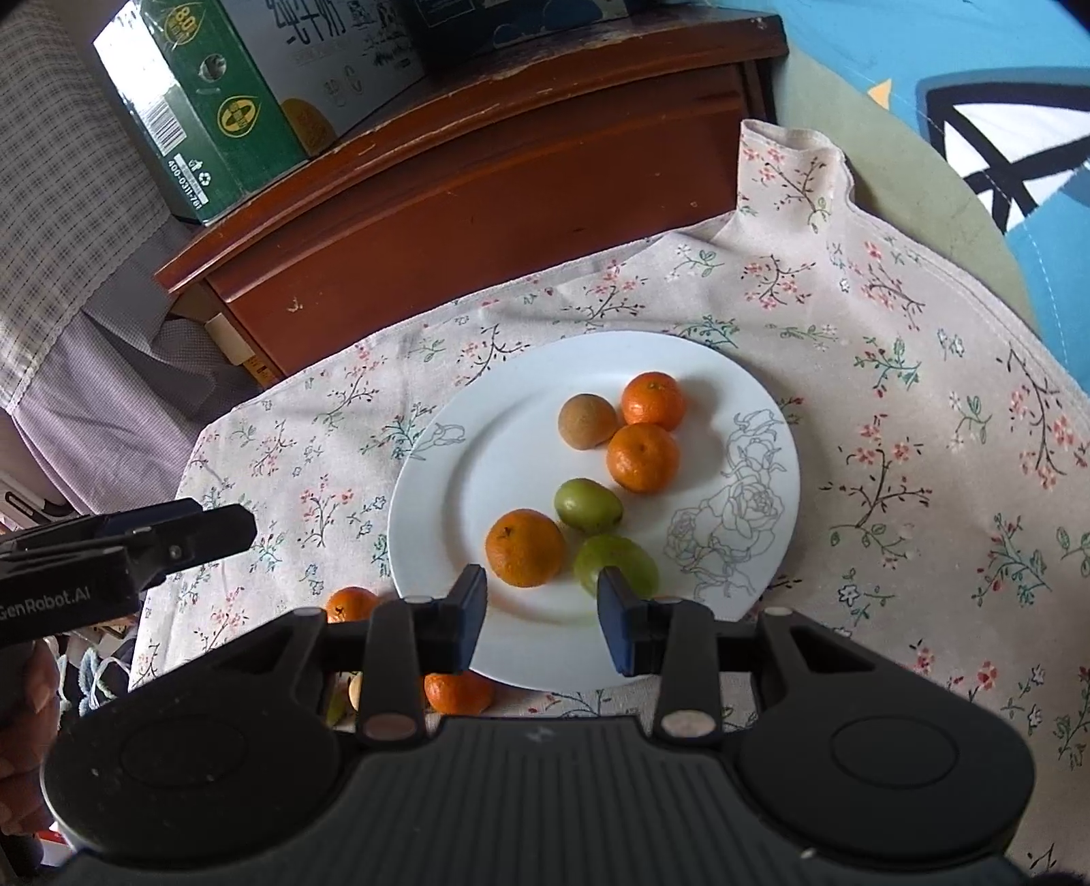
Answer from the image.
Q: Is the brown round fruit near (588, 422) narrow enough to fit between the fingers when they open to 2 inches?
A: yep
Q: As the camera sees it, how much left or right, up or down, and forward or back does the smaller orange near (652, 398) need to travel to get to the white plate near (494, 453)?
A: left by 3.1 inches, down by 1.0 inches, forward by 1.8 inches
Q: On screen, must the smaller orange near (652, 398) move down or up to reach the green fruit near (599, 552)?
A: down
